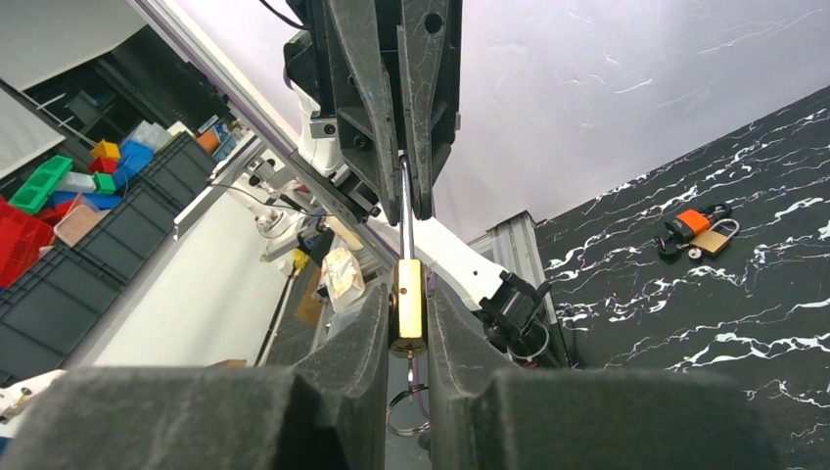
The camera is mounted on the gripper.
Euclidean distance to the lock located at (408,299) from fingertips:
21 mm
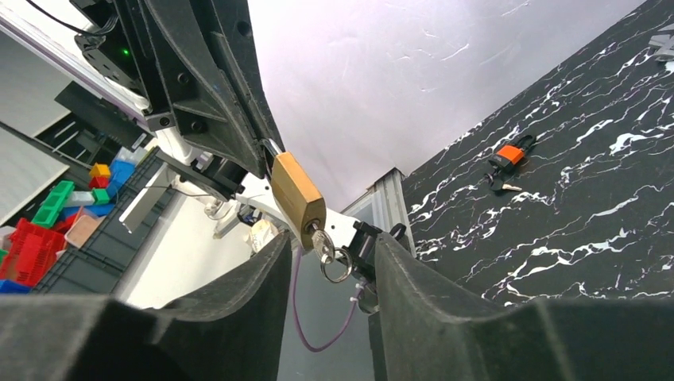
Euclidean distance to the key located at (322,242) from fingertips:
6 mm
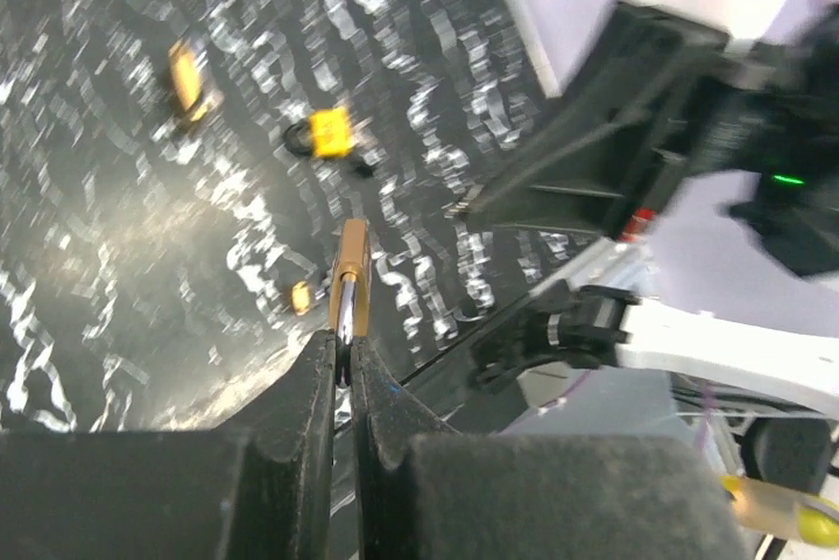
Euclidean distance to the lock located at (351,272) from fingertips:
22 mm
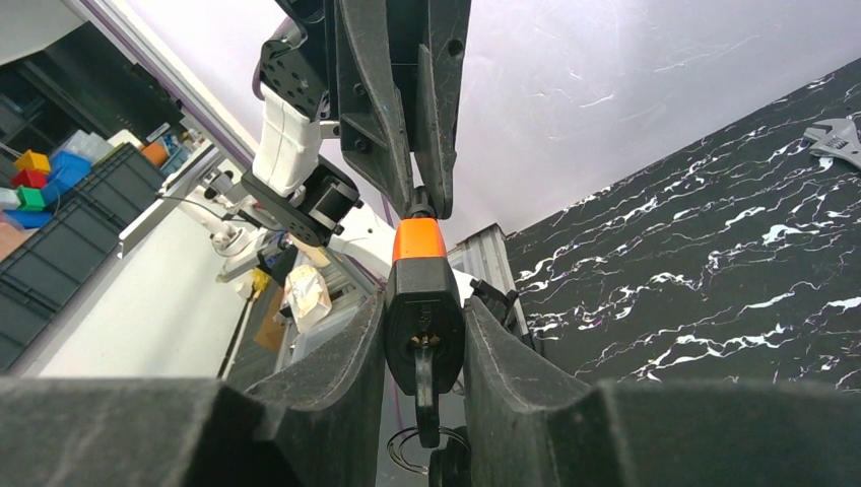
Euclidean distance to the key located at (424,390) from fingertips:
38 mm
